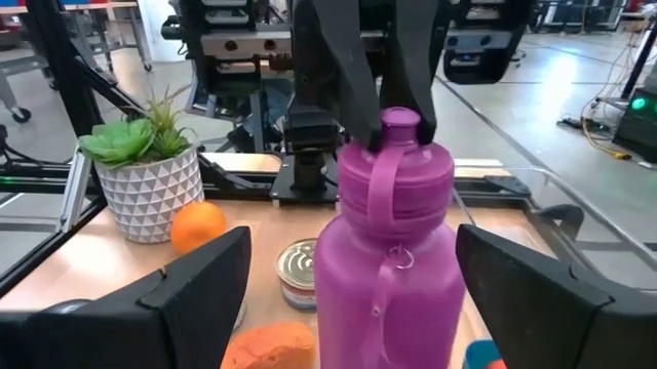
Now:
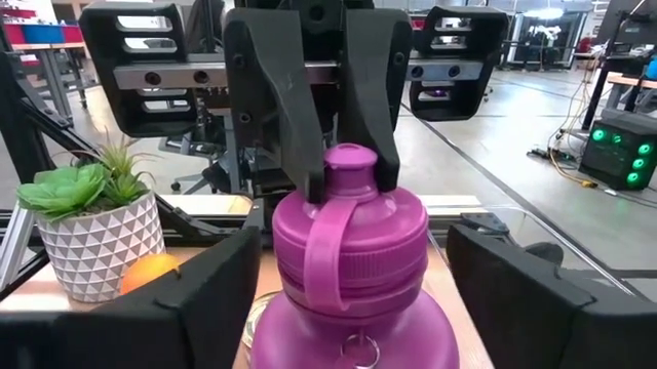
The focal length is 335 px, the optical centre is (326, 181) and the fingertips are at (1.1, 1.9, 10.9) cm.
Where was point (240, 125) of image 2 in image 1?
[301, 86]
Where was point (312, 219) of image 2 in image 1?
[370, 163]
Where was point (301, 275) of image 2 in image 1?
[364, 200]
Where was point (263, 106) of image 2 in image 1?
[319, 70]
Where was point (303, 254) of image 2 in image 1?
[367, 186]
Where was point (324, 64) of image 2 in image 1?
[373, 33]
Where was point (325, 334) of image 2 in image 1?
[374, 245]
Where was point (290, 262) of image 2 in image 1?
[354, 193]
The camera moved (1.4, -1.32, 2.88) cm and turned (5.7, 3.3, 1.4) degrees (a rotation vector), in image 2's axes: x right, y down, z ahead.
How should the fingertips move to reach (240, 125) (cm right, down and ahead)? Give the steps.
Match in image 1: (301, 86)
Lens distortion: small
Without the rotation = (301, 86) rotated by (-5.7, -3.3, -1.4) degrees = (280, 122)
Shift in x = 280 − 240 = 40 px
Pixels from centre = 280 − 326 = -46 px
Depth = (focal length × move right − pixels from centre × move ahead) ÷ shift = (335 × 1.4 − (-46) × 2.88) ÷ 40 = (469 − (-132.48)) ÷ 40 = 601.48 ÷ 40 = 15.0 cm
Right of the camera = (x − centre x) × depth ÷ focal length = (240 − 326) × 15.0 ÷ 335 = -3.9 cm
Down from the camera = (y − centre y) × depth ÷ focal length = (125 − 181) × 15.0 ÷ 335 = -2.5 cm
Offset = (right, down, depth) − fingertips = (-3.9, -2.5, 15.0) − (1.1, 1.9, 10.9) = (-5.0, -4.4, 4.1) cm
Would closing now pinch that exact spot? no
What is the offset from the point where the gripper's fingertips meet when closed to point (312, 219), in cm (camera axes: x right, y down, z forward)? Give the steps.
Match in image 1: (370, 163)
Lens distortion: small
Without the rotation = (370, 163) rotated by (-5.7, -3.3, -1.4) degrees = (350, 196)
Shift in x = 350 − 312 = 38 px
Pixels from centre = 350 − 326 = 24 px
Depth = (focal length × move right − pixels from centre × move ahead) ÷ shift = (335 × 1.4 − 24 × 2.88) ÷ 38 = (469 − 69.12) ÷ 38 = 399.88 ÷ 38 = 10.5 cm
Right of the camera = (x − centre x) × depth ÷ focal length = (312 − 326) × 10.5 ÷ 335 = -0.4 cm
Down from the camera = (y − centre y) × depth ÷ focal length = (219 − 181) × 10.5 ÷ 335 = 1.2 cm
Offset = (right, down, depth) − fingertips = (-0.4, 1.2, 10.5) − (1.1, 1.9, 10.9) = (-1.5, -0.7, -0.4) cm
Would closing now pinch that exact spot? yes
